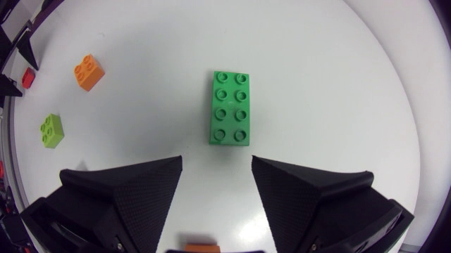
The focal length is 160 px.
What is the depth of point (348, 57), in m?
0.184
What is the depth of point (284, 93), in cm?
15.6
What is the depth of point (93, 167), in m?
0.123
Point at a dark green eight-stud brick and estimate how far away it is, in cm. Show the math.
Location: (230, 107)
Opposite edges: (229, 145), (233, 72)
Span in the image = √((233 − 229)² + (145 − 72)²) = 73 px
Actual span ≈ 6.1 cm
Distance from the camera = focal length × actual span / span in the image = 160 × 6.1 / 73 = 13.4 cm
